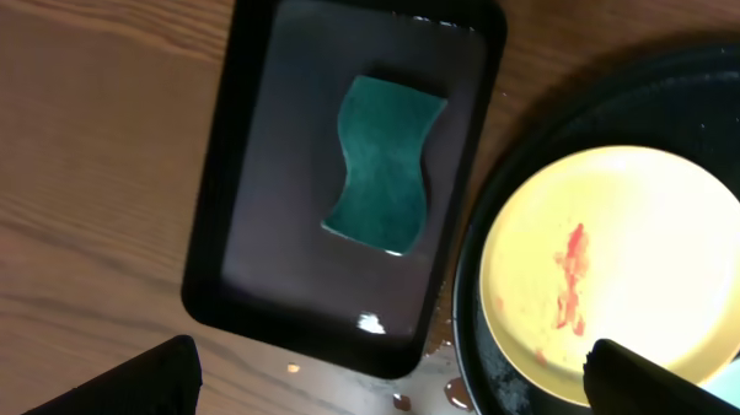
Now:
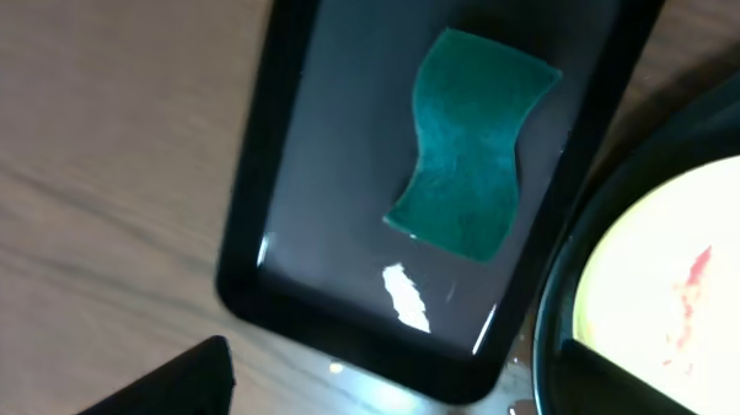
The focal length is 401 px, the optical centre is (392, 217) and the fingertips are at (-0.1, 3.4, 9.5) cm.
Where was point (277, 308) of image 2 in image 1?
[235, 314]
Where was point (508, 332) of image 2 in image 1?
[430, 312]
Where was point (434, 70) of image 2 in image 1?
[352, 107]
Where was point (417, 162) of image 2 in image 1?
[346, 178]
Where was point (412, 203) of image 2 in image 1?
[343, 211]
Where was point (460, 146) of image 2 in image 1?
[376, 162]
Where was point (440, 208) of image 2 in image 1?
[365, 213]
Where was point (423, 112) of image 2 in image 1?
[346, 138]
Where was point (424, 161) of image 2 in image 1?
[351, 177]
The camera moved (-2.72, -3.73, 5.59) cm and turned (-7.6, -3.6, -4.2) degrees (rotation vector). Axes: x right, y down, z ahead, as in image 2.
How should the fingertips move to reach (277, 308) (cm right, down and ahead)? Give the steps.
Match in image 1: (235, 314)
Lens distortion: small
With the camera's turn undone = (235, 314) rotated by (7.6, 3.6, 4.2) degrees = (262, 247)
Parallax in y = 247 - 308 = -61 px
Pixels from centre = 247 - 217 = 30 px
Depth = (focal length · move down - pixels from centre · move ahead) / parallax = (401 · (-3.73) - 30 · 5.59) / (-61) = (-1495.73 - 167.7) / (-61) = -1663.43 / (-61) = 27.3 cm
Right of the camera = (x - centre x) · depth / focal length = (277 - 392) · 27.3 / 401 = -7.8 cm
Down from the camera = (y - centre y) · depth / focal length = (308 - 217) · 27.3 / 401 = 6.2 cm
Offset = (right, down, depth) - fingertips = (-7.8, 6.2, 27.3) - (-0.1, 3.4, 9.5) = (-7.7, 2.8, 17.8) cm
Between the fingers? no
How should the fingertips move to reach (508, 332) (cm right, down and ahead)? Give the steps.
Match in image 1: (430, 312)
Lens distortion: small
With the camera's turn undone = (430, 312) rotated by (7.6, 3.6, 4.2) degrees = (449, 261)
Parallax in y = 261 - 332 = -71 px
Pixels from centre = 261 - 217 = 44 px
Depth = (focal length · move down - pixels from centre · move ahead) / parallax = (401 · (-3.73) - 44 · 5.59) / (-71) = (-1495.73 - 245.96) / (-71) = -1741.69 / (-71) = 24.5 cm
Right of the camera = (x - centre x) · depth / focal length = (508 - 392) · 24.5 / 401 = 7.1 cm
Down from the camera = (y - centre y) · depth / focal length = (332 - 217) · 24.5 / 401 = 7.0 cm
Offset = (right, down, depth) - fingertips = (7.1, 7.0, 24.5) - (-0.1, 3.4, 9.5) = (7.2, 3.6, 15.0) cm
Between the fingers? no
